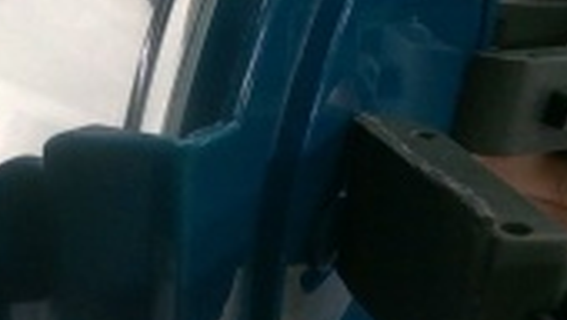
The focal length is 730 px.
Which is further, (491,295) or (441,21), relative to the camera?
(441,21)

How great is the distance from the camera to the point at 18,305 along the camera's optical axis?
0.308 ft

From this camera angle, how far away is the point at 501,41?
0.241 m

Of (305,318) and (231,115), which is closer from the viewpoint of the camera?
(231,115)

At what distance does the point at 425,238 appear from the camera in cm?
9.6

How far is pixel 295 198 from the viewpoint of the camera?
10.1 cm

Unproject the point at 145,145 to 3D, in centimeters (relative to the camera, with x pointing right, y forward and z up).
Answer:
(-1.6, 8.1, 0.2)

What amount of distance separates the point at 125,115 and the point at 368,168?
36 millimetres

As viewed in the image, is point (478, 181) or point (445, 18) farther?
point (445, 18)

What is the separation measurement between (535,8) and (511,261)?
0.176 meters

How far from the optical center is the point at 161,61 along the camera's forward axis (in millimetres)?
93

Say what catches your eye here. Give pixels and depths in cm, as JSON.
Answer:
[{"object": "container", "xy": [315, 118], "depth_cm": 10.0}]

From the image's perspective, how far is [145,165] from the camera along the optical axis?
3.20 inches

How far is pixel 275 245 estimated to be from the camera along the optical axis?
101 millimetres

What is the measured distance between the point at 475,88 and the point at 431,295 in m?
0.096

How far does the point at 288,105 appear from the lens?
9.7 centimetres

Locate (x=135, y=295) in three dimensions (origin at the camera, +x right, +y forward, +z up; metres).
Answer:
(-0.018, 0.085, -0.016)

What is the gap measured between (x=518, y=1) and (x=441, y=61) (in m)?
0.086
